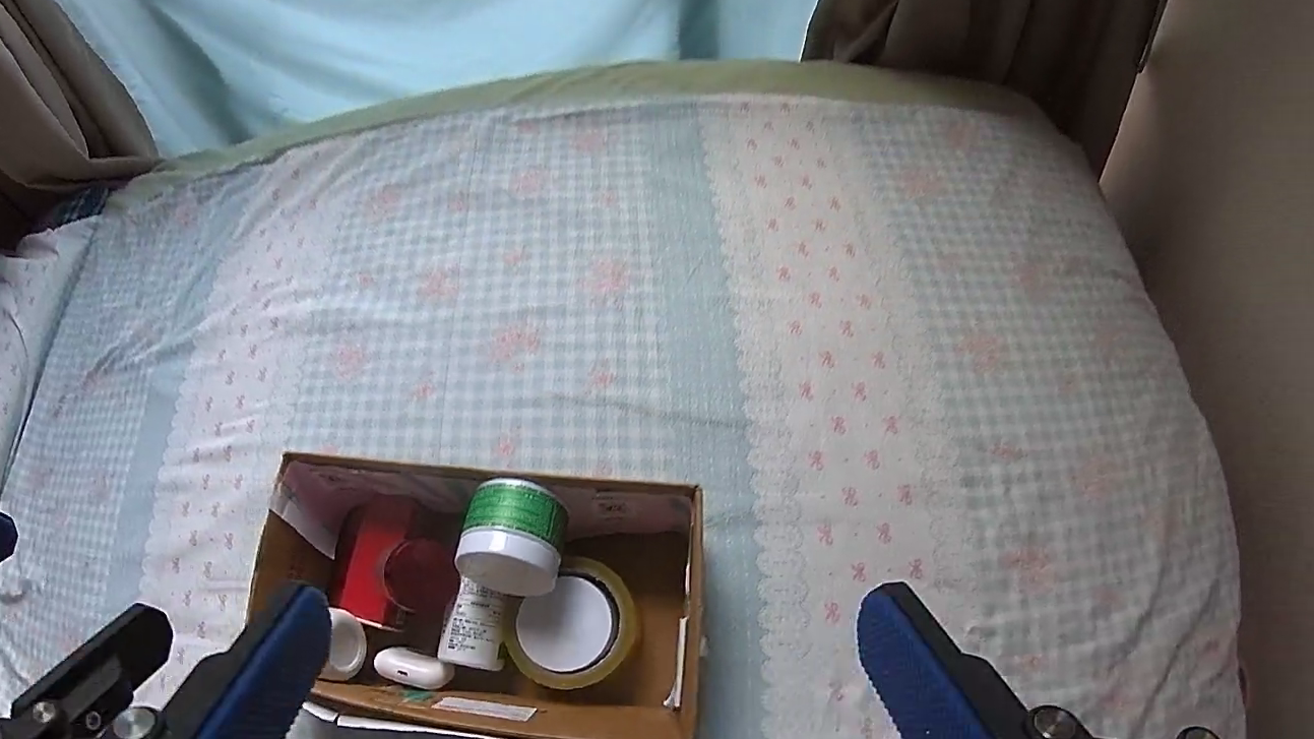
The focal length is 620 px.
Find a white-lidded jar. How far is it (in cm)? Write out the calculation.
Pixel: (513, 531)
Opposite edges: (464, 524), (560, 548)
Size in the image = √((560 − 464)² + (548 − 524)²) = 99 px
True size ≈ 6.5 cm
Depth = focal length × true size / size in the image = 620 × 6.5 / 99 = 40.7 cm
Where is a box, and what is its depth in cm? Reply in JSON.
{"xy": [642, 531], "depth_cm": 46.9}
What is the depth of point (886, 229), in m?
0.56
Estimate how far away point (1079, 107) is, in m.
0.62
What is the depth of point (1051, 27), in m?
0.57
